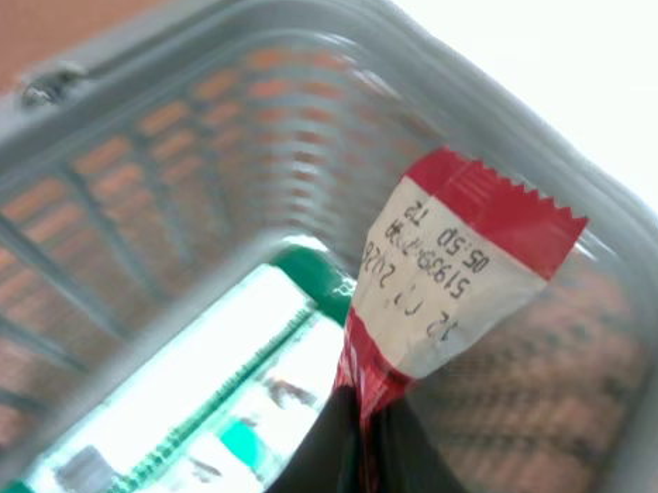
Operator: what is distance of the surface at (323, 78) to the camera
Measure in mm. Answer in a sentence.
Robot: From the viewpoint of this photo, the surface at (323, 78) is 261 mm away.
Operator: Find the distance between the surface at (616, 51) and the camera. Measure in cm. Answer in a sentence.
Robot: The camera is separated from the surface at (616, 51) by 36.2 cm.
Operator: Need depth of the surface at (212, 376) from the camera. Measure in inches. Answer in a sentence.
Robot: The range from the camera to the surface at (212, 376) is 15.0 in.
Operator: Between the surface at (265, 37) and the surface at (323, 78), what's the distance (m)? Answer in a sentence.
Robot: The distance separating the surface at (265, 37) and the surface at (323, 78) is roughly 0.042 m.
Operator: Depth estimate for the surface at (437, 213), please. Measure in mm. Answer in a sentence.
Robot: The surface at (437, 213) is at a depth of 80 mm.
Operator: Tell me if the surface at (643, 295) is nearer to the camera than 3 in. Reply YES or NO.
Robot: NO
